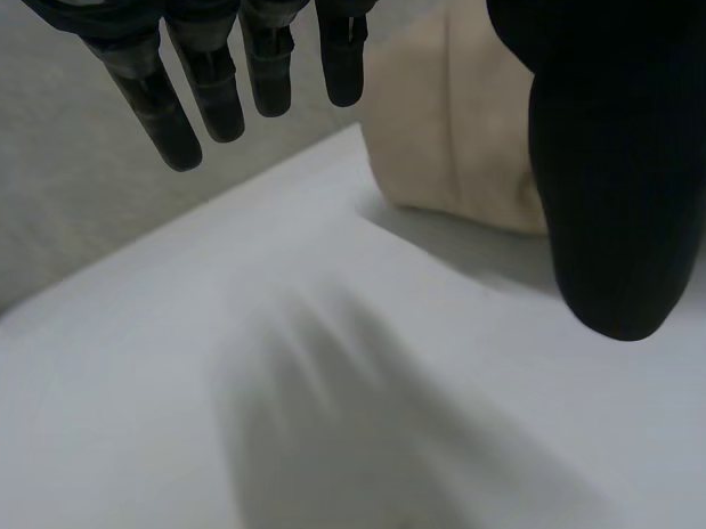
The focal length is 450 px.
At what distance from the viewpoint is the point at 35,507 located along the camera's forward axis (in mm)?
226

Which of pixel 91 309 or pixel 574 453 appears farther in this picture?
pixel 91 309

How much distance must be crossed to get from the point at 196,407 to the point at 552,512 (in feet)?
0.605

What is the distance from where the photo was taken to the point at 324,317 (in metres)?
0.272

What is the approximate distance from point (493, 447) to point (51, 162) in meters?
0.634

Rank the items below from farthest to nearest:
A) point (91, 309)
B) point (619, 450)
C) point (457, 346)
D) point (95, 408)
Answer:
point (91, 309), point (95, 408), point (457, 346), point (619, 450)

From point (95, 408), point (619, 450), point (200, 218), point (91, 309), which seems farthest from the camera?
point (200, 218)

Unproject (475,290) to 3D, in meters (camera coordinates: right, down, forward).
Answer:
(0.066, 0.014, 0.241)

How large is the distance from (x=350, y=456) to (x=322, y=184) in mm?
375

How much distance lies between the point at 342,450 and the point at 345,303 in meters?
0.108

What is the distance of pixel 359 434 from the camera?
188 mm

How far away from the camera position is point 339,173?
516 mm

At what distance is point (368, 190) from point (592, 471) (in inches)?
12.81

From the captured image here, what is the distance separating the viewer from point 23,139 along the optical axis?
0.555 meters

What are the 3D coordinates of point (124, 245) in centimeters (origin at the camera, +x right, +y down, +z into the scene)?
(-32.6, -2.7, 63.8)

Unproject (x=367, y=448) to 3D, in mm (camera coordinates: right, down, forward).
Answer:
(6, 75, 180)

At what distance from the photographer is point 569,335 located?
0.191 meters

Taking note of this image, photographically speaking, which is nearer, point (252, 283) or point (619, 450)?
point (619, 450)

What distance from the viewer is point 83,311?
46.3cm

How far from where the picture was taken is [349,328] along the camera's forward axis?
253mm

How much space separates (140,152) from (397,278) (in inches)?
19.22

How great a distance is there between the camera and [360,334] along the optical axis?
0.803 ft

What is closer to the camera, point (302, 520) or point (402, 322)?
point (302, 520)
